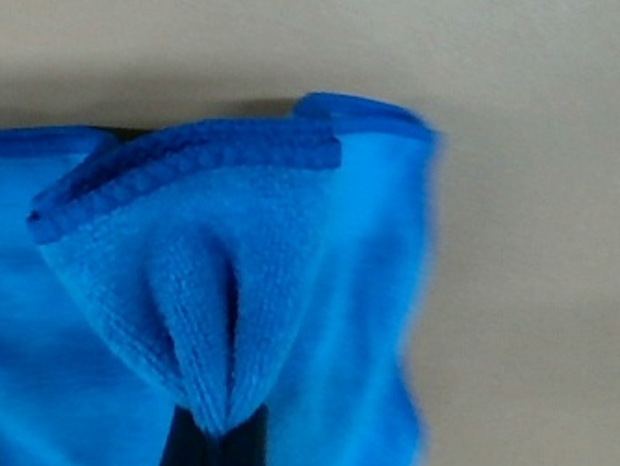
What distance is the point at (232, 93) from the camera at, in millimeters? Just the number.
200

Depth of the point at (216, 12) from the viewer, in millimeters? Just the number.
192

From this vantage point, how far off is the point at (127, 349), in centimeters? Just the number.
14.2

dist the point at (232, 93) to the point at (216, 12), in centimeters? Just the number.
2.3

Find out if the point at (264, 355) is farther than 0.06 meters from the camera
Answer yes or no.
yes

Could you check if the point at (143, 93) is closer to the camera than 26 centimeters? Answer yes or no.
yes

